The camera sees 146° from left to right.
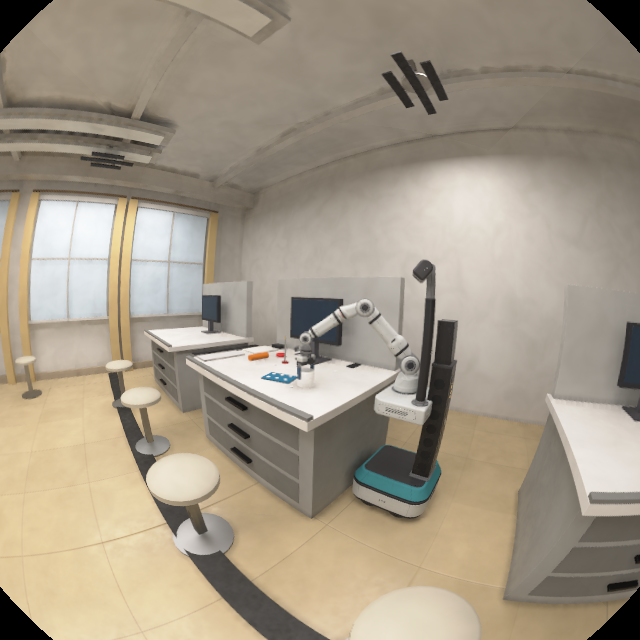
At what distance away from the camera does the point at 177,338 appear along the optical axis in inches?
105.86

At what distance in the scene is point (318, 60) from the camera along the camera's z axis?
4.789 ft

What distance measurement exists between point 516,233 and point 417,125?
5.953ft

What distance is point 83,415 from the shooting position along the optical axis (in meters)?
1.744

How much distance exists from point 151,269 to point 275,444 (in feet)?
12.952

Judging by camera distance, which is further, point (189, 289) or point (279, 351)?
point (189, 289)

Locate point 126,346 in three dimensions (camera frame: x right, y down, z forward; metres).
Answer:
(-3.255, 0.446, 3.337)

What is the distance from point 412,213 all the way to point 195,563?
12.514 feet

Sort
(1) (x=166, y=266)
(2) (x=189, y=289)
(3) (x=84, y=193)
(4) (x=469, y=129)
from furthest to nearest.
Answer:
(2) (x=189, y=289)
(1) (x=166, y=266)
(3) (x=84, y=193)
(4) (x=469, y=129)

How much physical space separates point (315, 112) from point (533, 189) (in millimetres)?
2742

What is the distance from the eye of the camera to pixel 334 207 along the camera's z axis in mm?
3641

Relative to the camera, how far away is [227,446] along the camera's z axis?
67.45 inches

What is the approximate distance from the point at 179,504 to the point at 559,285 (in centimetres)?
350.7

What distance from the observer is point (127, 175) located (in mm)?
2831

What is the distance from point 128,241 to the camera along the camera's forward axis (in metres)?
3.186

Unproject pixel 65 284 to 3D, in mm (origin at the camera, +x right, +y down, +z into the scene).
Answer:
(-3999, -558, 2462)

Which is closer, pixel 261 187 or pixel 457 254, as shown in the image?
pixel 457 254

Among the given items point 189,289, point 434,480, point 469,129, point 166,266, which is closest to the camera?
point 434,480

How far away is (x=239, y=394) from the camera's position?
133.6 centimetres

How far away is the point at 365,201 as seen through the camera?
129.68 inches

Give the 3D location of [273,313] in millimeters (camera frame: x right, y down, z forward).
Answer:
(-870, -122, 4644)

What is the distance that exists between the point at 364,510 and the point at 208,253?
4.732m
